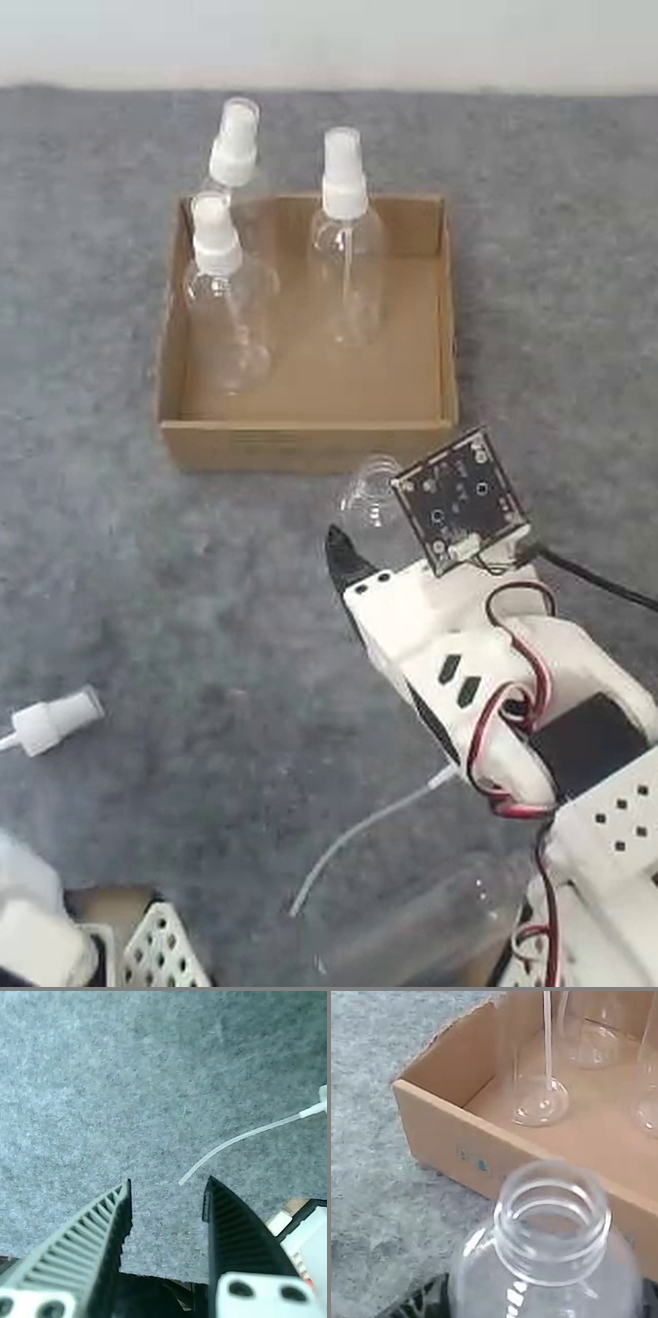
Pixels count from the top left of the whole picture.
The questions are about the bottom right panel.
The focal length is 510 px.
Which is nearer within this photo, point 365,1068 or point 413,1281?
point 413,1281

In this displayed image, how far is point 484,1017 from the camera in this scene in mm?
277

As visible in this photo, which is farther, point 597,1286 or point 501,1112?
point 501,1112

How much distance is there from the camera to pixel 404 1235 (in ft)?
0.80

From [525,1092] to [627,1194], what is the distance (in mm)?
128

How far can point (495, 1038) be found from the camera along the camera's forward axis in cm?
29.0

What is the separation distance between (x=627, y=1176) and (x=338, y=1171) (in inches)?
5.91

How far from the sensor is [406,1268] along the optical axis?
0.767 feet

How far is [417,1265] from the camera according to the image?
0.770ft

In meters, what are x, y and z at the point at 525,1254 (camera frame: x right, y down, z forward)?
(0.006, 0.021, 0.107)

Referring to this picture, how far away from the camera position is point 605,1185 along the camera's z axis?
19.1cm

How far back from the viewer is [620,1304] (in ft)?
0.37

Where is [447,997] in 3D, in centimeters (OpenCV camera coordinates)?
(-3.2, -10.8, 36.8)

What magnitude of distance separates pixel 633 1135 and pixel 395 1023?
0.570 feet

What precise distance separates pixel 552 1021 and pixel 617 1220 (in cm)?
11.0

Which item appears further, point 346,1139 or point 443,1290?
point 346,1139

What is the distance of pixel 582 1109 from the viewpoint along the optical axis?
295 millimetres
